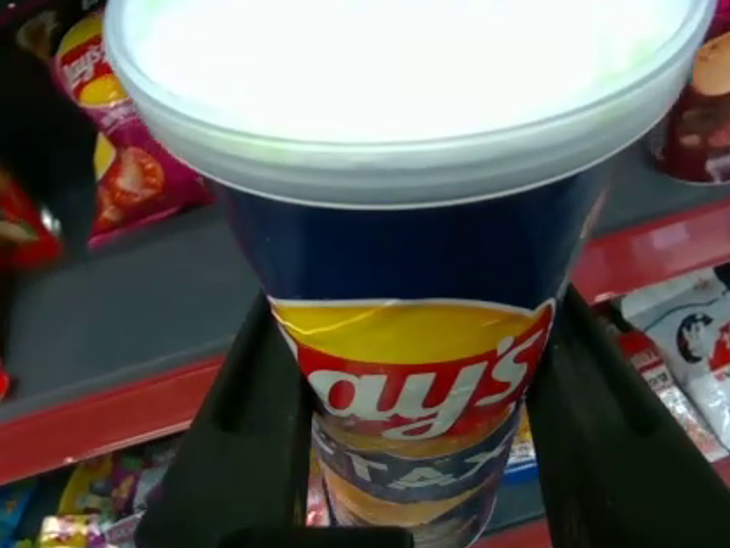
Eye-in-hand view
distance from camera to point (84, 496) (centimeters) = 76.0
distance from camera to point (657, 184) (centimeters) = 36.9
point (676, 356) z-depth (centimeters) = 69.1
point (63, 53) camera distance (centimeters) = 45.1
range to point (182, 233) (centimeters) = 45.5
